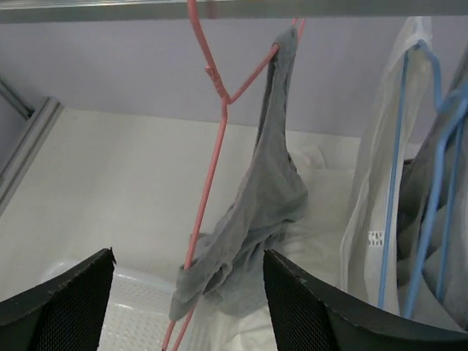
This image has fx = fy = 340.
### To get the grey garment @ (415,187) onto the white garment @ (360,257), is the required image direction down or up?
Down.

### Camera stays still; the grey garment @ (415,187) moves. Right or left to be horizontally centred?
Left.

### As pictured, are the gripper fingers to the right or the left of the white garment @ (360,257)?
Left.

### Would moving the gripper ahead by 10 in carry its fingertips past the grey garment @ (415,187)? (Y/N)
Y.

